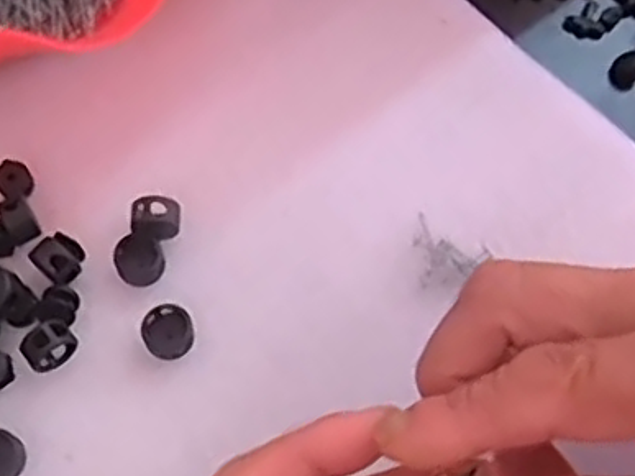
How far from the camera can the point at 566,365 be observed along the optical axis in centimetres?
21.3

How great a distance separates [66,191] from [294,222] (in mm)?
84

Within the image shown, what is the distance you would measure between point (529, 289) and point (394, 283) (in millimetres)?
95

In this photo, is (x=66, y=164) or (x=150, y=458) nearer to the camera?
(x=150, y=458)

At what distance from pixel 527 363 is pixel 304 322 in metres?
0.11

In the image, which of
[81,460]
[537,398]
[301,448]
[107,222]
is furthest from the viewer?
[107,222]

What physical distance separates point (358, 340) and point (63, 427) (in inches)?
4.01

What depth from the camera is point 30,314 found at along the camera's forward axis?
30.9cm

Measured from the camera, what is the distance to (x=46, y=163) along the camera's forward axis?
1.104ft

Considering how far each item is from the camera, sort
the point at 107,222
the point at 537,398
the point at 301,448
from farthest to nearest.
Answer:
the point at 107,222 → the point at 301,448 → the point at 537,398

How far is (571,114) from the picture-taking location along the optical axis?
1.121 feet

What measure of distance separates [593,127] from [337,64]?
0.10m

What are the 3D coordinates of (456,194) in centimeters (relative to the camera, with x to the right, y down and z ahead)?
(4.8, -1.5, 33.1)

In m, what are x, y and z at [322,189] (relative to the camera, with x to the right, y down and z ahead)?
(0.001, -0.017, 0.334)

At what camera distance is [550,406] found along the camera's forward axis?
0.692 ft

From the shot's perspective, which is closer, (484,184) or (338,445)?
(338,445)

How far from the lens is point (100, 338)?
12.27 inches

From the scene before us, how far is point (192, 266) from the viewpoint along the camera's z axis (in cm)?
32.2

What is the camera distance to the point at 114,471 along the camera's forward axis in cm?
29.7

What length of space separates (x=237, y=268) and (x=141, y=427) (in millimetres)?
63

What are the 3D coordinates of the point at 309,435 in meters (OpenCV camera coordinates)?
(-0.002, 0.050, 0.235)

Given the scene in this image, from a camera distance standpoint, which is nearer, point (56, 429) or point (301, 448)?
point (301, 448)

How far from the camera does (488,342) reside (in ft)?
0.75
